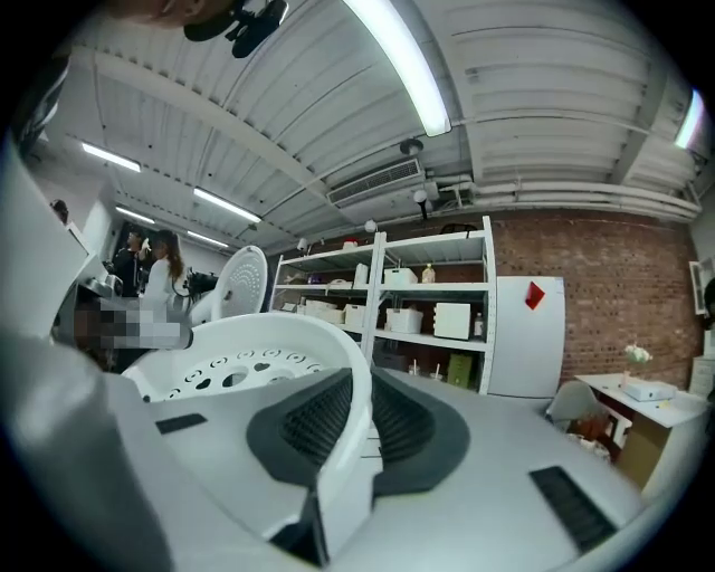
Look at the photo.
Taking 4 meters as the threshold, is point <464, 211> beyond it from the camera?
a: Yes b: No
b
At what distance from the camera does point <301, 231> appear?
a: 0.91 meters b: 3.64 meters c: 7.30 meters d: 1.82 meters
b
Could you check if point <429, 307> is closer to the camera than 3 meters?
a: No b: Yes
b
